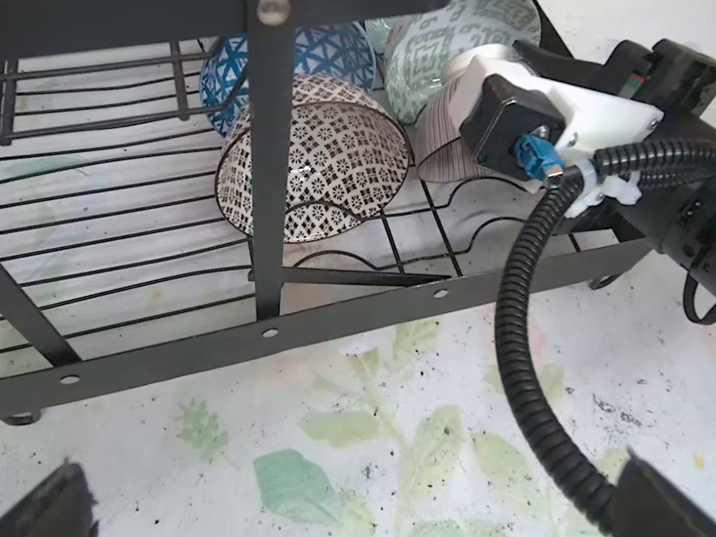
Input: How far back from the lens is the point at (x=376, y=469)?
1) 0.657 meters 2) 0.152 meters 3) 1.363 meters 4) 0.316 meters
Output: 4
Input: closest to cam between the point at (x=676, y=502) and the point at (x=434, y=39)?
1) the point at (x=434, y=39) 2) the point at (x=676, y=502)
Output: 2
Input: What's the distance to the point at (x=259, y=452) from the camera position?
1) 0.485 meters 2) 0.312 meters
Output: 2
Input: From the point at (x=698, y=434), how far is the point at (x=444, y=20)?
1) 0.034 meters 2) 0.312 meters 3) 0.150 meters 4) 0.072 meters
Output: 2
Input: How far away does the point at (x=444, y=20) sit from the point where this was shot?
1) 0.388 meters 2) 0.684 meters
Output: 1
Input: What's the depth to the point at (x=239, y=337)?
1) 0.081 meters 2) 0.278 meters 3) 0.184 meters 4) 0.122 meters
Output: 2
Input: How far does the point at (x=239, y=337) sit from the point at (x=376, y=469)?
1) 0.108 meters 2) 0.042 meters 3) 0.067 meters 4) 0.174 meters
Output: 1
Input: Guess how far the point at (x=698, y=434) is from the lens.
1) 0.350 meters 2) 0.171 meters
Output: 1
